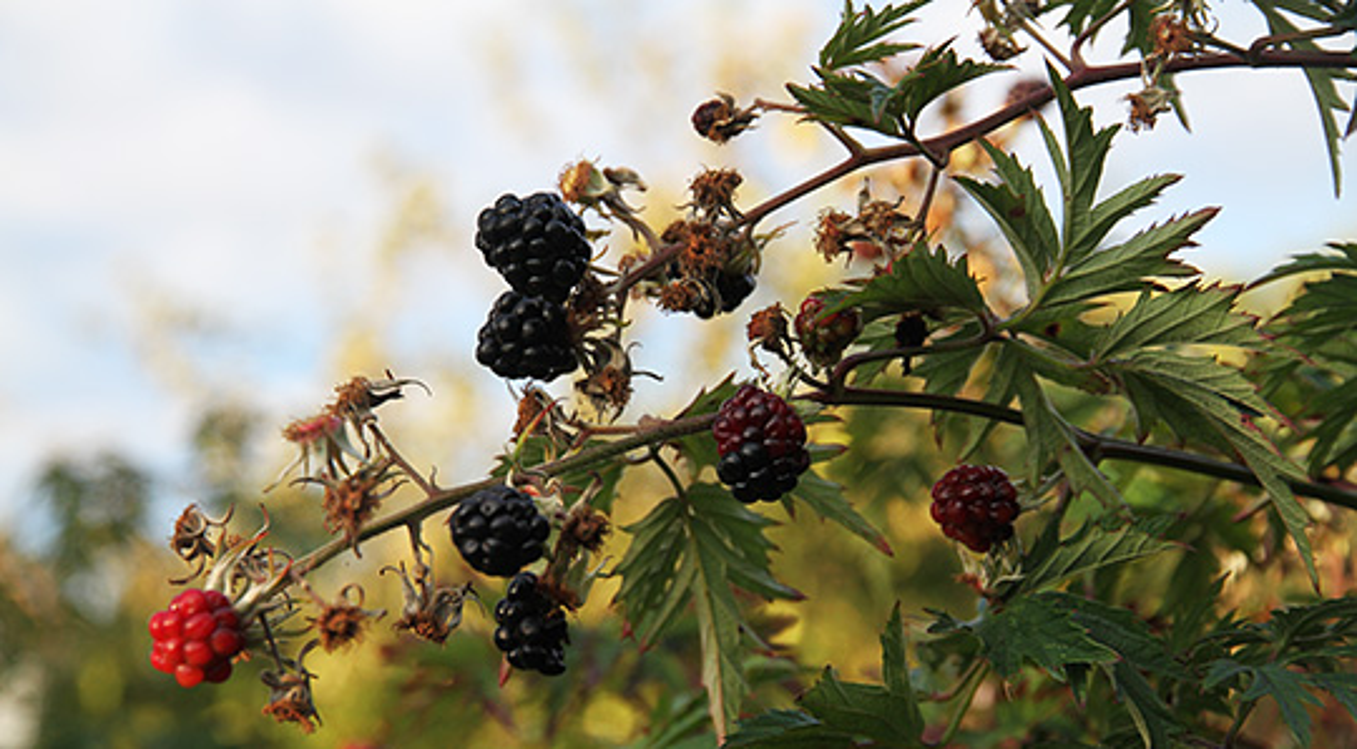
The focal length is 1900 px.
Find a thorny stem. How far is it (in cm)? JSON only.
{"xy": [468, 491], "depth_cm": 32.4}
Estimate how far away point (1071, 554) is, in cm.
36.3
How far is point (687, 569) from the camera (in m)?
0.40
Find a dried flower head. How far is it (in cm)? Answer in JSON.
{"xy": [430, 604], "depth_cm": 31.9}
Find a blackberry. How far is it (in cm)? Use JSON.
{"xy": [760, 446], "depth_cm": 33.1}
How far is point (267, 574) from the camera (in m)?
0.32
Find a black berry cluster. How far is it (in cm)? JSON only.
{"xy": [534, 285], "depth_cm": 34.8}
